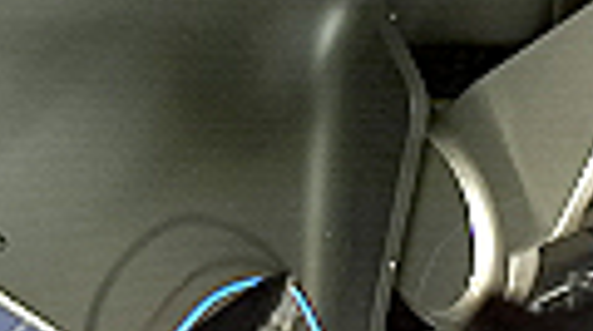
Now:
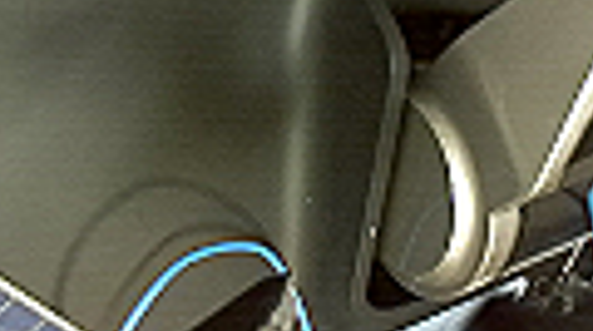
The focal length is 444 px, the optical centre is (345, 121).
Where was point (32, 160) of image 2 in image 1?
[67, 202]
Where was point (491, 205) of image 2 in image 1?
[511, 245]
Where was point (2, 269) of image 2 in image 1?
[38, 308]
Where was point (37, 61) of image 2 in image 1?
[74, 109]
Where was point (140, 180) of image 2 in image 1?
[168, 218]
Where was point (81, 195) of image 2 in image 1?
[112, 234]
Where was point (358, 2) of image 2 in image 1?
[378, 44]
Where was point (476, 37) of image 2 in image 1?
[494, 82]
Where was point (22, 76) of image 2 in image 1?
[60, 123]
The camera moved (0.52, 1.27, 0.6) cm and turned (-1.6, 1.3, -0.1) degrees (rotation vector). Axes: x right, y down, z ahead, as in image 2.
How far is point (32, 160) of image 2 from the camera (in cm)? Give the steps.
Same point in image 1: (67, 202)
Lens distortion: small
Without the rotation = (67, 202) rotated by (1.6, -1.3, 0.1) degrees = (54, 190)
Shift in y = 190 - 160 = 30 px
Pixels from centre = 190 - 121 = 69 px
Depth = (focal length · move down - pixels from centre · move ahead) / shift = (444 · 1.27 - 69 · 0.6) / 30 = (563.88 - 41.4) / 30 = 522.48 / 30 = 17.4 cm
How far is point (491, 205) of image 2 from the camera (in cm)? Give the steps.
Same point in image 1: (511, 245)
Lens distortion: small
Without the rotation = (511, 245) rotated by (1.6, -1.3, 0.1) degrees = (498, 231)
Shift in y = 231 - 205 = 26 px
Pixels from centre = 231 - 121 = 110 px
Depth = (focal length · move down - pixels from centre · move ahead) / shift = (444 · 1.27 - 110 · 0.6) / 26 = (563.88 - 66) / 26 = 497.88 / 26 = 19.1 cm
